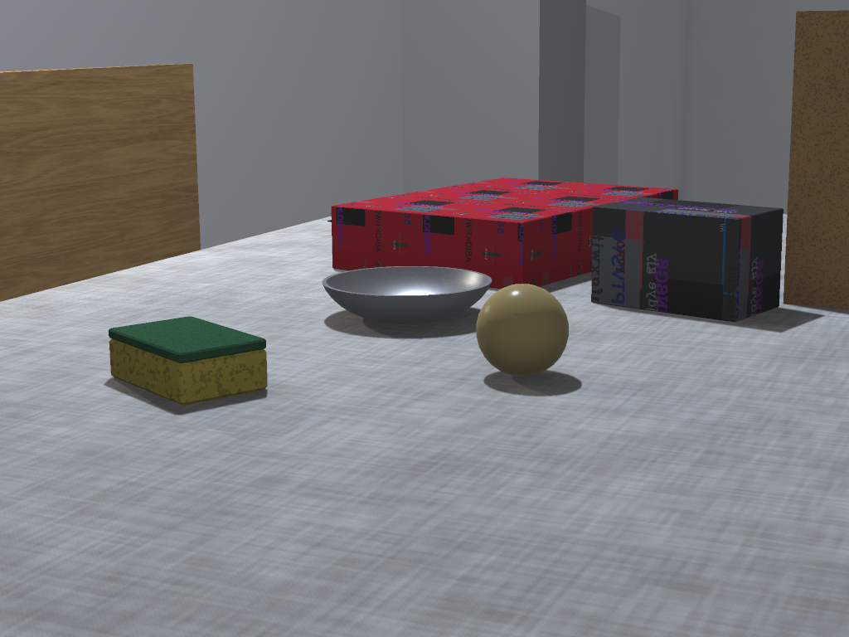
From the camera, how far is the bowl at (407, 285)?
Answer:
108.5 centimeters
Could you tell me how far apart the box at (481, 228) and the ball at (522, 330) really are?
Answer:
33.0 centimeters
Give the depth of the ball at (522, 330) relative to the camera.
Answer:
82.6 centimeters
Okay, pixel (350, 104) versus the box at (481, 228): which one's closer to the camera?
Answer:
The box at (481, 228)
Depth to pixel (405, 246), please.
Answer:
119.6 centimeters
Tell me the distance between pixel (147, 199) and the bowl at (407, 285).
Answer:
82.3 centimeters
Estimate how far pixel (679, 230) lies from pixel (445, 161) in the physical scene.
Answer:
302.8 centimeters
